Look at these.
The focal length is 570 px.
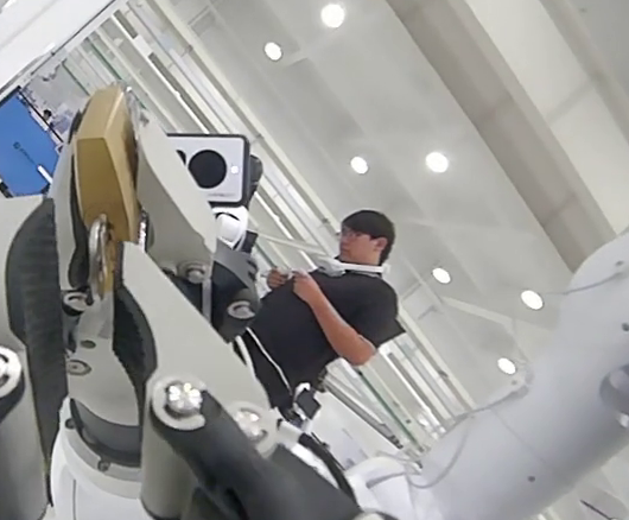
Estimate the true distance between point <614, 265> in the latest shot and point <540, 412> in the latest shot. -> Approximately 131 mm.
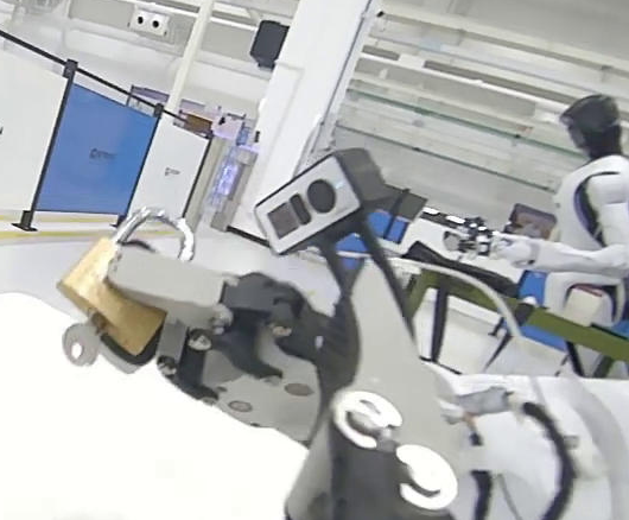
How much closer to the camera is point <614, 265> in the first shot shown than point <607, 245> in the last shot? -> 2003 mm.
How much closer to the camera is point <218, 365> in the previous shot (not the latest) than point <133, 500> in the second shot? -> 339 mm.
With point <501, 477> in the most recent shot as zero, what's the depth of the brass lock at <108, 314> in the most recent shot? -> Approximately -77 mm.
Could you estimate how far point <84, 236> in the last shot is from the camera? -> Approximately 3865 mm.
